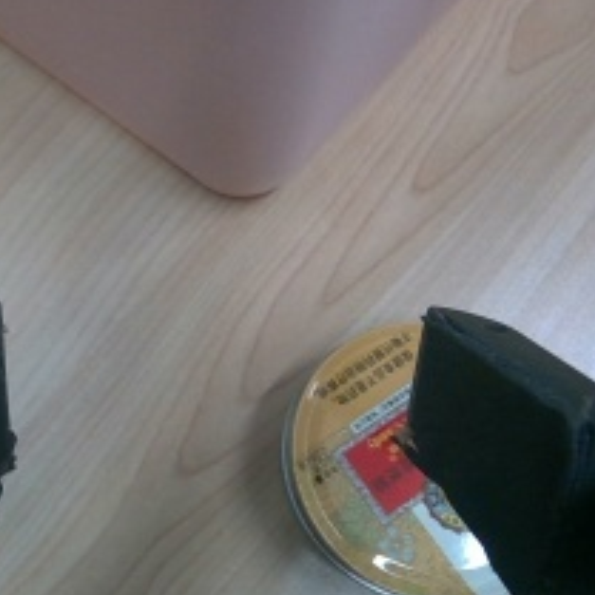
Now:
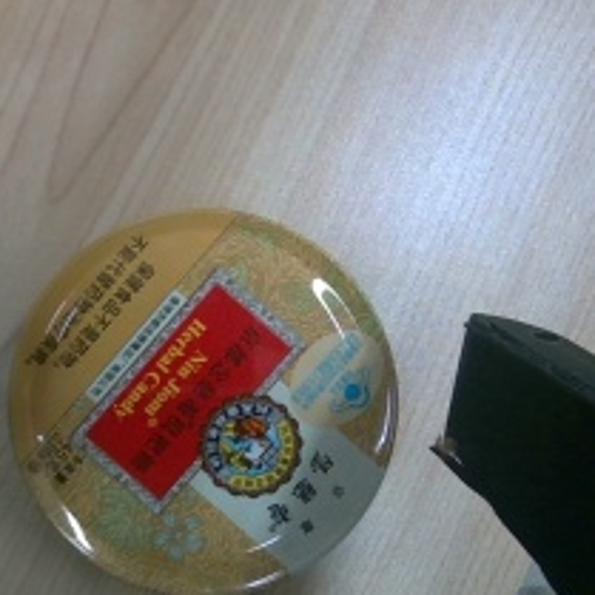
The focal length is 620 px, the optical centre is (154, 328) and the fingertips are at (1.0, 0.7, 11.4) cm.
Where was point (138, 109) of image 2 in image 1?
[397, 259]
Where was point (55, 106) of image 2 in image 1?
[339, 244]
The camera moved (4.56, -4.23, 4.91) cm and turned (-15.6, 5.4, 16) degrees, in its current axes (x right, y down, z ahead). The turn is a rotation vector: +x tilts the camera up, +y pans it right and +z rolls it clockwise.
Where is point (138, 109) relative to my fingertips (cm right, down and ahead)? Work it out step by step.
Same point in image 1: (397, 259)
Lens distortion: small
With the camera's turn undone = (397, 259) rotated by (15.6, -5.4, -16) degrees = (296, 23)
Parallax in x = 296 - 138 = 158 px
Pixels from centre = 296 - 154 = 142 px
Depth = (focal length × move right - pixels from centre × move ahead) / parallax = (620 × 4.56 - 142 × 4.91) / 158 = (2827.2 - 697.22) / 158 = 2129.98 / 158 = 13.5 cm
Right of the camera = (x - centre x) × depth / focal length = (138 - 154) × 13.5 / 620 = -0.3 cm
Down from the camera = (y - centre y) × depth / focal length = (109 - 328) × 13.5 / 620 = -4.8 cm
From the fingertips = (right, down, depth) - fingertips = (-0.3, -4.8, 13.5) - (1.0, 0.7, 11.4) = (-1.3, -5.5, 2.1) cm
Between the fingers? no
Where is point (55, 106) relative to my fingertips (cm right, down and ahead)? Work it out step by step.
Same point in image 1: (339, 244)
Lens distortion: small
With the camera's turn undone = (339, 244) rotated by (15.6, -5.4, -16) degrees = (234, 22)
Parallax in x = 234 - 55 = 179 px
Pixels from centre = 234 - 154 = 80 px
Depth = (focal length × move right - pixels from centre × move ahead) / parallax = (620 × 4.56 - 80 × 4.91) / 179 = (2827.2 - 392.8) / 179 = 2434.4 / 179 = 13.6 cm
Right of the camera = (x - centre x) × depth / focal length = (55 - 154) × 13.6 / 620 = -2.2 cm
Down from the camera = (y - centre y) × depth / focal length = (106 - 328) × 13.6 / 620 = -4.9 cm
From the fingertips = (right, down, depth) - fingertips = (-2.2, -4.9, 13.6) - (1.0, 0.7, 11.4) = (-3.2, -5.6, 2.2) cm
Between the fingers? no
